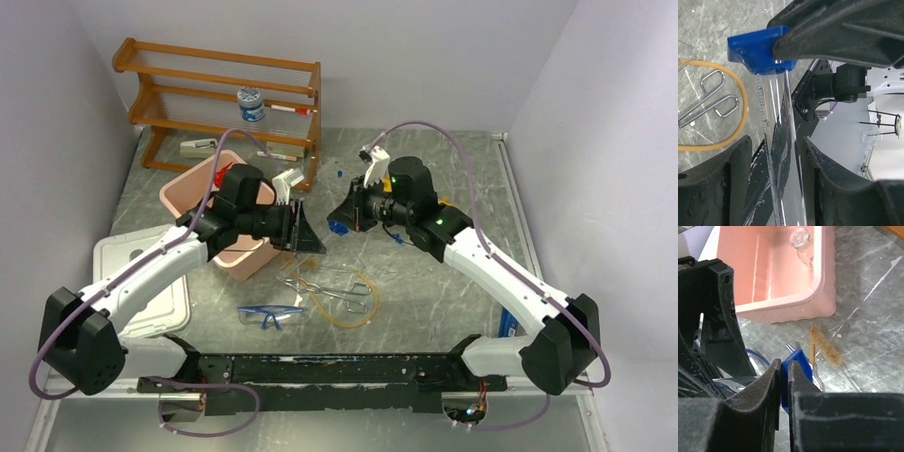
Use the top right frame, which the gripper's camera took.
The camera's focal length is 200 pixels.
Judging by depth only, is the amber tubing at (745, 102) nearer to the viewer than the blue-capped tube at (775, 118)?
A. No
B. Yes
A
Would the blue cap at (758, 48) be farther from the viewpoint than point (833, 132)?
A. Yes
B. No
B
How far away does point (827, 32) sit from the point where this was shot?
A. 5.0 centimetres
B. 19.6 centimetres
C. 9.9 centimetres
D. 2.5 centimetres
C
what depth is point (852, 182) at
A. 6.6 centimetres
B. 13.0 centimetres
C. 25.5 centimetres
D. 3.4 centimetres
A
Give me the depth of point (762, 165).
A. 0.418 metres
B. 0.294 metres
A
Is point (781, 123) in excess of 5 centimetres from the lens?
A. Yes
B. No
A
